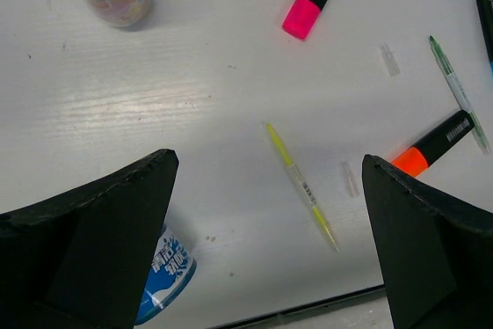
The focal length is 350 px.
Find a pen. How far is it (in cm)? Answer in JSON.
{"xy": [442, 60], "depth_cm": 36.7}
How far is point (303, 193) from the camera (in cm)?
33.7
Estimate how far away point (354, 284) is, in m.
0.350
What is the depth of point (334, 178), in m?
0.344
